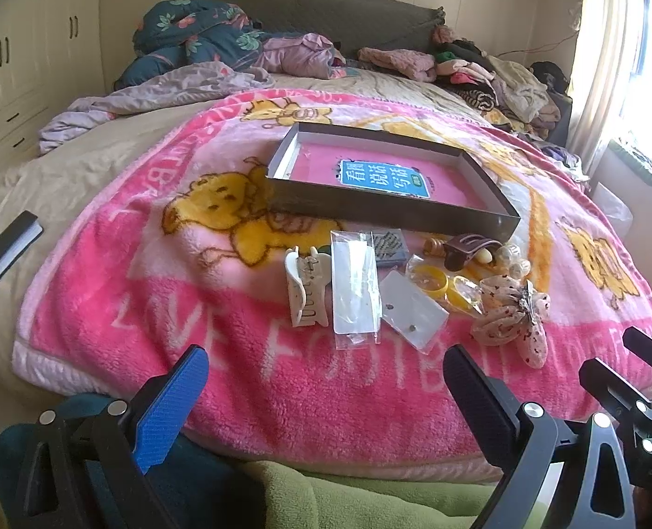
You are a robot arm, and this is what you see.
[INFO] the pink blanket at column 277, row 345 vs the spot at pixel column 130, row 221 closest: The pink blanket at column 277, row 345.
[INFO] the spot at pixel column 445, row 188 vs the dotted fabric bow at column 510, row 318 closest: The dotted fabric bow at column 510, row 318.
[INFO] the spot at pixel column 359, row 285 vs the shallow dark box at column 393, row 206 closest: The spot at pixel column 359, row 285.
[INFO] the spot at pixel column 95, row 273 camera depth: 22.9 cm.
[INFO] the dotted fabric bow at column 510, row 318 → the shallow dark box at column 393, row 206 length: 16.2 cm.
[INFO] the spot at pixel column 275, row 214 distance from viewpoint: 30.9 cm.
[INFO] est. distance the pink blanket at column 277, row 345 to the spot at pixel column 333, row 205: 15.8 cm.
